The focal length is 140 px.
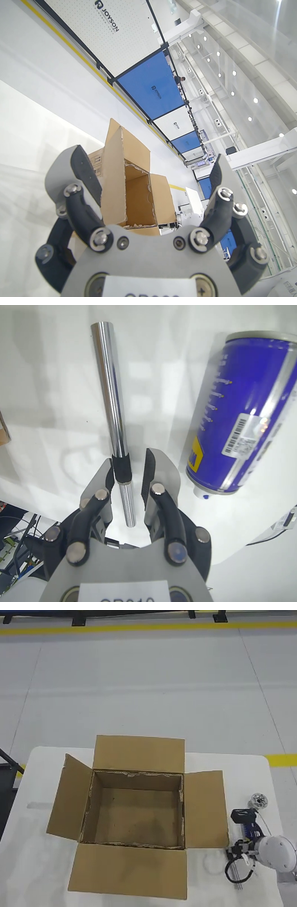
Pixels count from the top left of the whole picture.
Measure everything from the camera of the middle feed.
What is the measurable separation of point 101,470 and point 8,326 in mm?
155

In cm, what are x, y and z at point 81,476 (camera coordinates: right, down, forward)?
(-9.6, 3.5, 18.3)

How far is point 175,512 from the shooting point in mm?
75

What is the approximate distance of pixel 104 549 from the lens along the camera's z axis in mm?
57

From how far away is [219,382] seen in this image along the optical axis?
8.6 cm

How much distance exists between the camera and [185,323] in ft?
0.293

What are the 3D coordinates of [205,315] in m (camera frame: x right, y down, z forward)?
(0.038, -0.090, 0.086)

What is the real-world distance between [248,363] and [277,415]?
3.1cm

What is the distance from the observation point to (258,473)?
5.61 inches

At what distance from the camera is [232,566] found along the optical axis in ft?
4.364

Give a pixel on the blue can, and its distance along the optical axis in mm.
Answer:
[244,408], 78 mm

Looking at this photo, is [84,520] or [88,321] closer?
[84,520]

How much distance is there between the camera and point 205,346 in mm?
95

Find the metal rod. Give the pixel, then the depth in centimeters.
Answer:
(111,389), 10.7 centimeters

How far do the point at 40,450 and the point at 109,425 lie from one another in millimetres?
121

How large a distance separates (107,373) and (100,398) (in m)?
0.028

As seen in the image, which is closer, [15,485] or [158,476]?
[158,476]

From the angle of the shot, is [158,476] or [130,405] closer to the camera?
[158,476]

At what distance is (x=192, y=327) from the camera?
0.295ft
